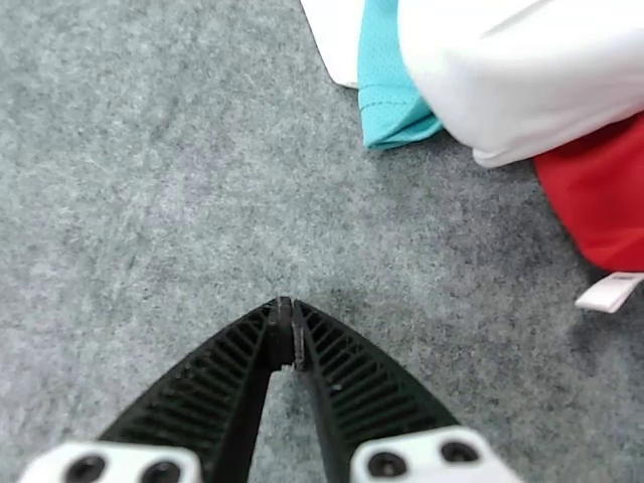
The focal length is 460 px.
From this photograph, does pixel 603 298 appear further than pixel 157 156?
No

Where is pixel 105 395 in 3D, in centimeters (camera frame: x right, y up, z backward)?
(-6.4, -5.0, -14.3)

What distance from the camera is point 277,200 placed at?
5.80 inches

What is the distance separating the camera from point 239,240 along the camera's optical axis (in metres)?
0.146

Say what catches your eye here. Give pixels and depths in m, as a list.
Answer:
- red shirt (599, 196): 0.130 m
- small white label (609, 292): 0.121 m
- white shirt (523, 70): 0.091 m
- teal shirt (392, 85): 0.129 m

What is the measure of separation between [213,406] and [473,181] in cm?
10.1

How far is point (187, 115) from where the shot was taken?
155mm

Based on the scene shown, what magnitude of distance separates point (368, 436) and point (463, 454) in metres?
0.016

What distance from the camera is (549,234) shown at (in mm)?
141

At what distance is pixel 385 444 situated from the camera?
0.075 metres

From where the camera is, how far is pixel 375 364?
99mm

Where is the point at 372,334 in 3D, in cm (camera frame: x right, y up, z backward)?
(1.9, -3.0, -13.8)

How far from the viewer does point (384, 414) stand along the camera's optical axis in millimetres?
86

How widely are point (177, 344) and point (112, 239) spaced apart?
0.135 ft

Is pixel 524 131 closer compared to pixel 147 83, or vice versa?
pixel 524 131

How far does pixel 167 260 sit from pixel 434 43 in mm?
102

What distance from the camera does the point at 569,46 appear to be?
0.088 metres
